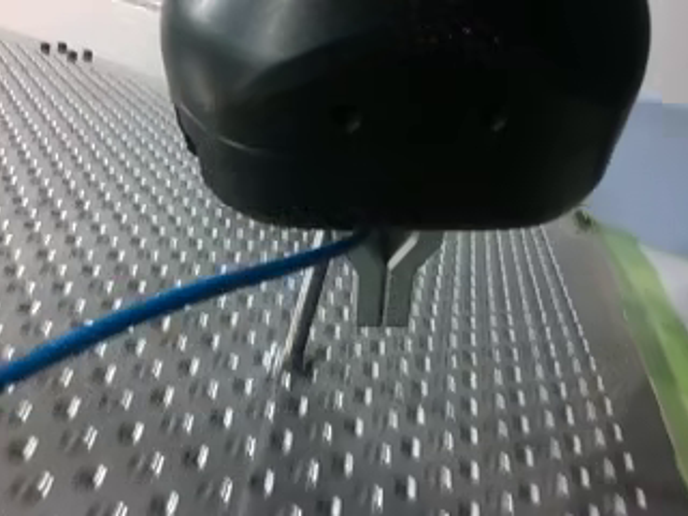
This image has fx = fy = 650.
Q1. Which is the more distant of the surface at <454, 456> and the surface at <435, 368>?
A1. the surface at <435, 368>

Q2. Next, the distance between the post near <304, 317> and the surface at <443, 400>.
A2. roughly 0.063 m

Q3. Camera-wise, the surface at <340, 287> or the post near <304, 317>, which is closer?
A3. the post near <304, 317>

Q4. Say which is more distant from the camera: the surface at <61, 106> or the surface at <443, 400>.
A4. the surface at <61, 106>

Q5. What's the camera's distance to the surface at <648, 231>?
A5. roughly 0.686 m

